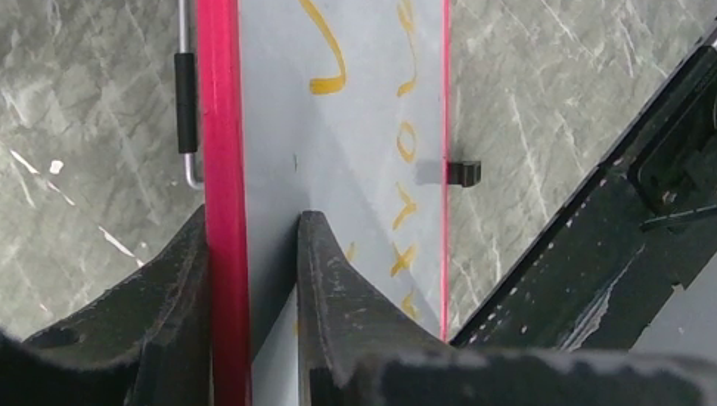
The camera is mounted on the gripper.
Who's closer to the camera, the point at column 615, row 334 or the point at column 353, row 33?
The point at column 353, row 33.
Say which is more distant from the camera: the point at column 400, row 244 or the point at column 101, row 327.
The point at column 400, row 244.
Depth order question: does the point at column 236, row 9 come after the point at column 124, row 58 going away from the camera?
No.
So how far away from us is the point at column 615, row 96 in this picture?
About 0.453 metres.
